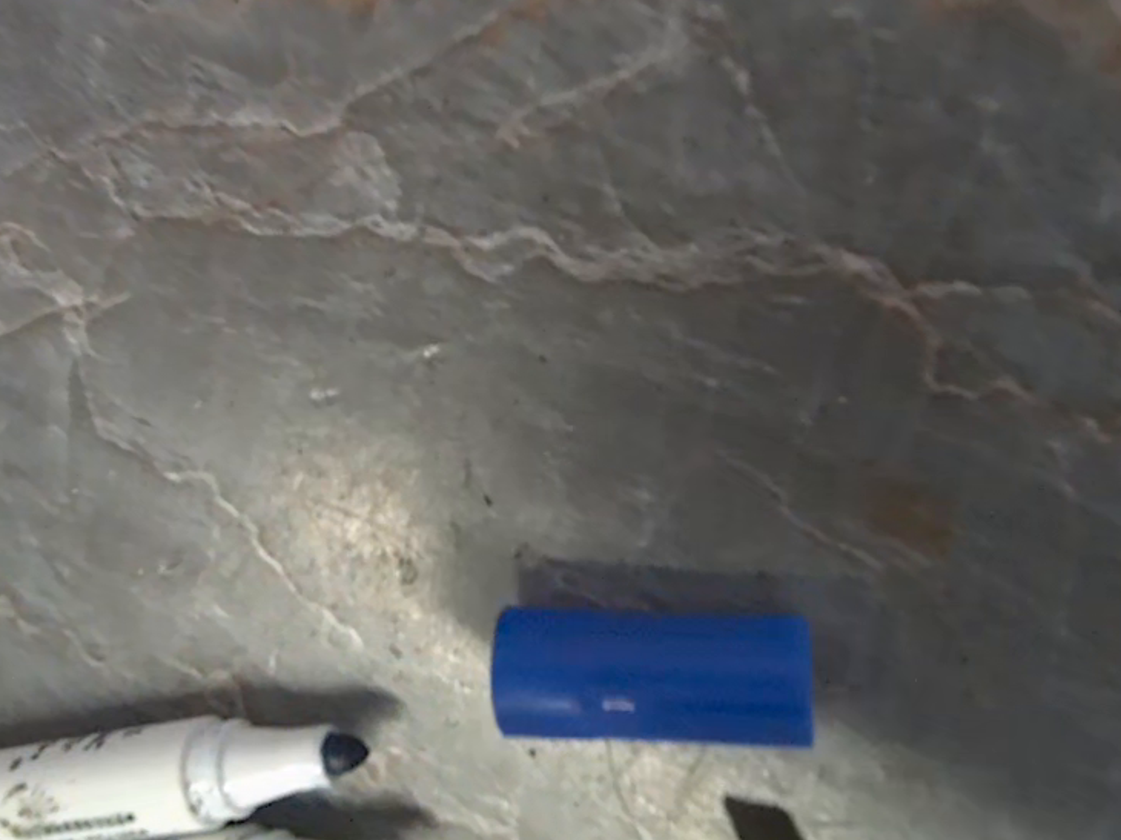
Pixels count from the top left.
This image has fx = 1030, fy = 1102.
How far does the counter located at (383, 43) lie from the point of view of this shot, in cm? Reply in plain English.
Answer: Along the camera's viewing axis, the counter located at (383, 43) is 12.0cm out.
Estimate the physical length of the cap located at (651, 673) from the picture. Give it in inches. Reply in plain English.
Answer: The estimated length of the cap located at (651, 673) is 1.3in.
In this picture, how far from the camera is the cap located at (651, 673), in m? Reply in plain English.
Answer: The range from the camera to the cap located at (651, 673) is 0.112m.
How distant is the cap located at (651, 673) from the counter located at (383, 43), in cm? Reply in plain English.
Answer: The counter located at (383, 43) and the cap located at (651, 673) sit about 7.3cm from each other.
